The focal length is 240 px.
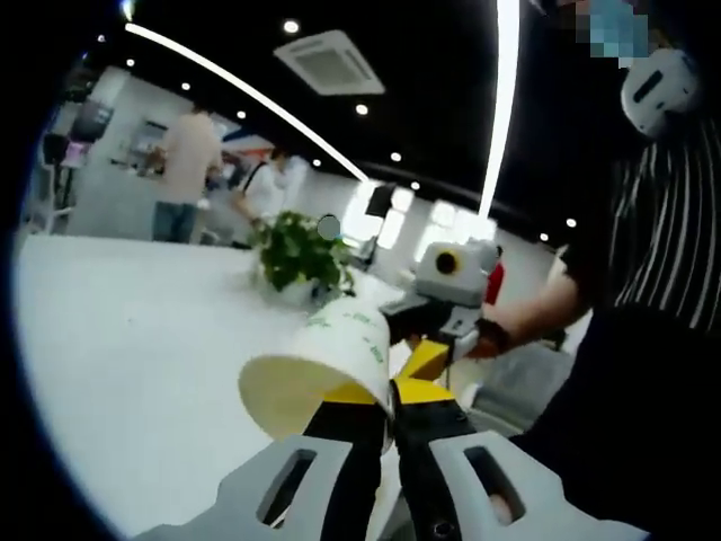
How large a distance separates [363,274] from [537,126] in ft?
8.514

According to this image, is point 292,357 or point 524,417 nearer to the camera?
point 292,357

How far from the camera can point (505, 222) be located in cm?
499.5

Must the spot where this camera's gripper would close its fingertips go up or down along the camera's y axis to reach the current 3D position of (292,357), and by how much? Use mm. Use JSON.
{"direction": "up", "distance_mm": 18}

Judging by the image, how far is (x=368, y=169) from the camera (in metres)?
5.597

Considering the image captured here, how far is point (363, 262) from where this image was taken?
2326 mm

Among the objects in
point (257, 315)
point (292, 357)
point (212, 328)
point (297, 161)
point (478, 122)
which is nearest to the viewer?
point (292, 357)

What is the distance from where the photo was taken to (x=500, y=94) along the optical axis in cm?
137.6

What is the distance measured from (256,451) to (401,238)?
5496mm

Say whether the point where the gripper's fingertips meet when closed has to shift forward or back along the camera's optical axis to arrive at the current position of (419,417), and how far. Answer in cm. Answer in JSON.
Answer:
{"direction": "back", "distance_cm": 5.2}

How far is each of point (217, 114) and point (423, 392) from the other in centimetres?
571.2

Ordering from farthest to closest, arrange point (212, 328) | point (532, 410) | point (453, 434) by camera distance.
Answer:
1. point (532, 410)
2. point (212, 328)
3. point (453, 434)

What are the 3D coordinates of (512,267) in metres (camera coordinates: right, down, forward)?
(2.973, -0.171, 4.925)

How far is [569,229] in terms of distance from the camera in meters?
3.848

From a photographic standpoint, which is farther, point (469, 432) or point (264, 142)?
point (264, 142)

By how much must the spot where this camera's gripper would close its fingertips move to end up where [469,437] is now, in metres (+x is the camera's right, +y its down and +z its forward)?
(0.028, -0.002, -0.068)

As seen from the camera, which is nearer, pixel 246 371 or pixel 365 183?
pixel 246 371

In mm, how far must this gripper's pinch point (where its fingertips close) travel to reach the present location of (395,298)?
1507

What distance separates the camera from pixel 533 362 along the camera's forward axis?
1.087 metres

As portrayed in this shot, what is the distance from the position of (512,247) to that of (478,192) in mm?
1516

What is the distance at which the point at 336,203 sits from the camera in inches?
231.33

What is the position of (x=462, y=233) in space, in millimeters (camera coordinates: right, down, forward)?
(1847, -947, 5251)

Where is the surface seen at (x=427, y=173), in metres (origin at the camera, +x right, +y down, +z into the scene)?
(0.982, -2.205, 4.797)

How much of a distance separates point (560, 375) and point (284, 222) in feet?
5.242

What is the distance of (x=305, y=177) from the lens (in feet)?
20.036

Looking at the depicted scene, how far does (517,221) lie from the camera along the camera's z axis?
193.05 inches

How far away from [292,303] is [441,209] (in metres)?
5.193
